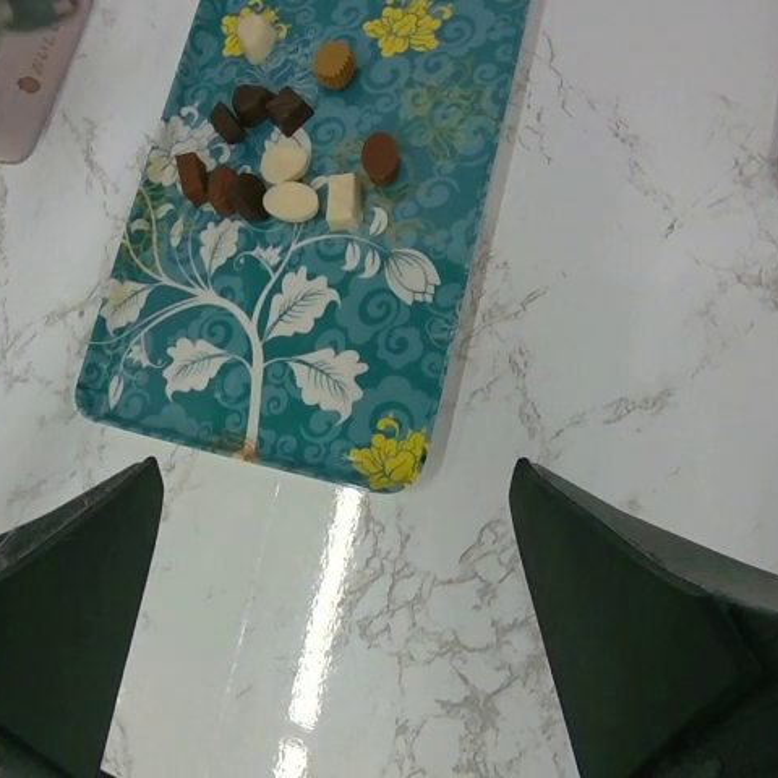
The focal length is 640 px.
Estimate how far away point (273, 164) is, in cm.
44.1
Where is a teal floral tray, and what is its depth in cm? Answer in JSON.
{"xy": [287, 347], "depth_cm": 42.4}
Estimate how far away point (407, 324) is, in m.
0.400
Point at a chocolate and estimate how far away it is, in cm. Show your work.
Pixel: (287, 109)
Edge pixels: (275, 95), (301, 125)
Span in pixels = √((301 − 275)² + (125 − 95)²) = 40 px
Physical span ≈ 2.8 cm
Distance from the camera = focal length × physical span ÷ span in pixels = 640 × 2.8 ÷ 40 = 44.8 cm
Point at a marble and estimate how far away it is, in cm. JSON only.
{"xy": [662, 349], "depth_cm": 35.1}
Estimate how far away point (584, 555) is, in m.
0.105
